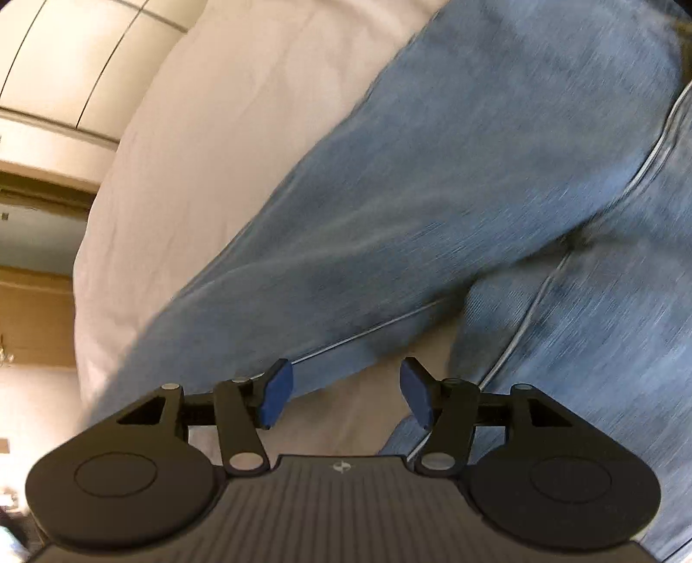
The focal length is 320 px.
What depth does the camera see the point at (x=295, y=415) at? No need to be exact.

Approximately 19 cm.

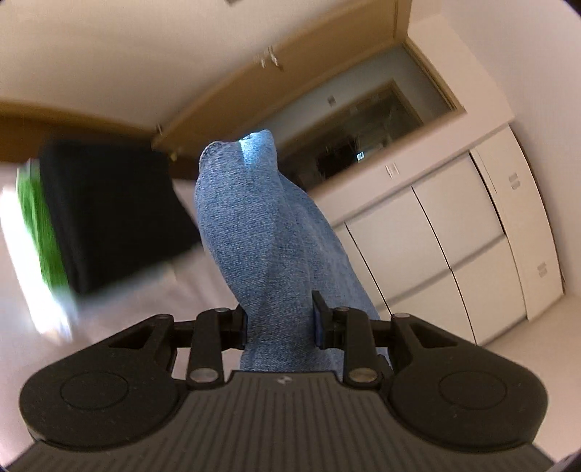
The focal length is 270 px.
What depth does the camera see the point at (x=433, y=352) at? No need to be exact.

Approximately 6 cm.

